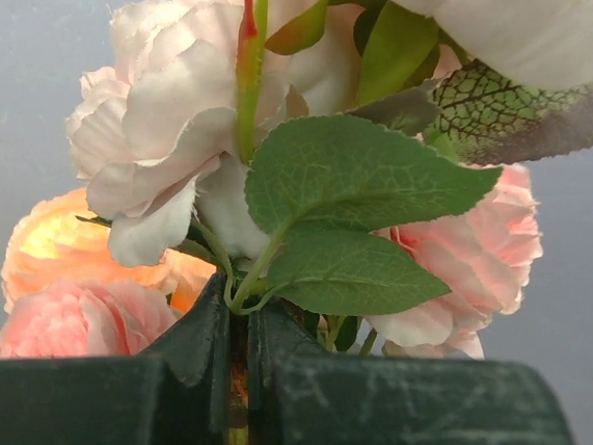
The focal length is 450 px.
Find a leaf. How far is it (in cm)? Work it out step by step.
Location: (344, 273)
Edges: (268, 269), (433, 276)
Size in pixels = sqrt((433 - 268)**2 + (276 - 269)**2) = 165 px
Actual size ~ 3.8 cm
Depth = focal length * actual size / size in pixels = 450 * 3.8 / 165 = 10.4 cm
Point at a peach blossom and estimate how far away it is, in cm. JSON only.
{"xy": [56, 249], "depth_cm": 18.6}
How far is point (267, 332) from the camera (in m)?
0.096
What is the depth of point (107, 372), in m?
0.033
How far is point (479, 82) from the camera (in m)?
0.083
